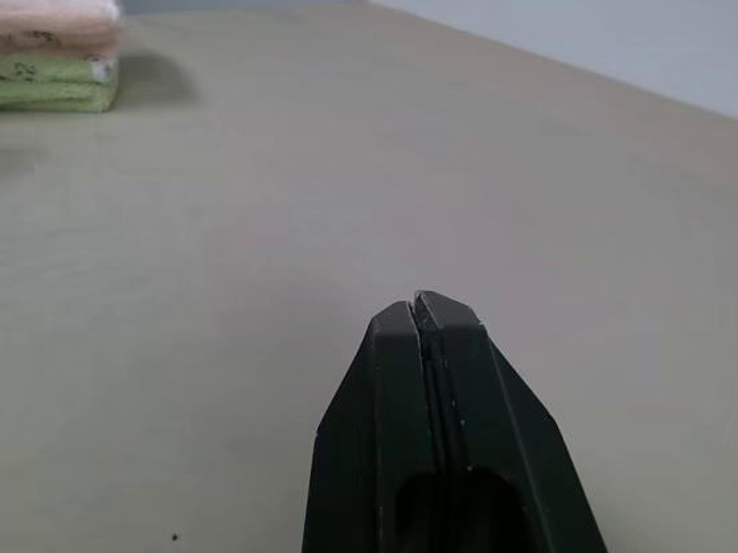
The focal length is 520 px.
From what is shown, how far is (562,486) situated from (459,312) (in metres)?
0.031

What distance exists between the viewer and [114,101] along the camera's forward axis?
16.52 inches

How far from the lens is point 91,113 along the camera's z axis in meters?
0.399

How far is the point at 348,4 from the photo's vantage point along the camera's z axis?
0.873 metres

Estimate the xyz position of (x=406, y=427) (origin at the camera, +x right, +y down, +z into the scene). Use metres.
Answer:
(0.005, 0.018, 0.063)

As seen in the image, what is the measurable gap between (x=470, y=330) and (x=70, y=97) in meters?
0.418

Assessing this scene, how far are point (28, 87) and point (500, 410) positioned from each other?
43.6 cm

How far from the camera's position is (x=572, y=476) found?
6.1 cm

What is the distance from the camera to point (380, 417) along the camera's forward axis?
0.208ft

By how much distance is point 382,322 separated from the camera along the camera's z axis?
0.081 meters

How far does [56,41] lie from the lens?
1.255ft

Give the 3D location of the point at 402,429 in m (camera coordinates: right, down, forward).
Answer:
(0.004, 0.018, 0.062)

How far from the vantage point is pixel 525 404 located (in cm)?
6.7

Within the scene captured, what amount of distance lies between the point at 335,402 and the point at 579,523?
31 millimetres

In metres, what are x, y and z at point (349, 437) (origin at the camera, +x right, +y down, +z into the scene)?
(-0.002, 0.020, 0.063)

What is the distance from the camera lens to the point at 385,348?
0.073 m
